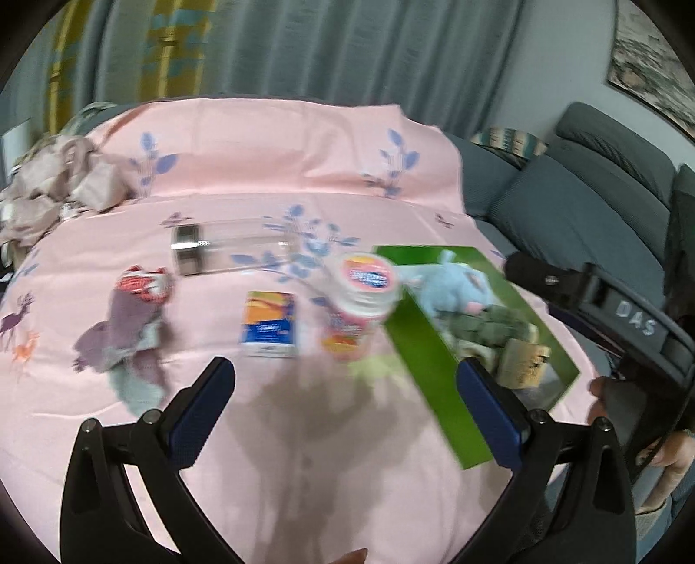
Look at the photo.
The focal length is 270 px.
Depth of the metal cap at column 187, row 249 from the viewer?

Roughly 277 mm from the viewpoint.

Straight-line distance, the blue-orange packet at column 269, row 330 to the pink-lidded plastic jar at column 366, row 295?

The distance is about 108 mm.

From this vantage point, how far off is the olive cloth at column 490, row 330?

The olive cloth at column 490, row 330 sits about 267 mm away.

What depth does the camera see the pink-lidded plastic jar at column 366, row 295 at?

Looks like 212 mm.

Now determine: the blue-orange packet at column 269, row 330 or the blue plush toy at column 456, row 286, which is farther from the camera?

The blue plush toy is more distant.

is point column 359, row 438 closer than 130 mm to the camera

no

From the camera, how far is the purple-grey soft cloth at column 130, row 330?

183 mm from the camera.

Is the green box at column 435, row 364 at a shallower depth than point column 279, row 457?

no

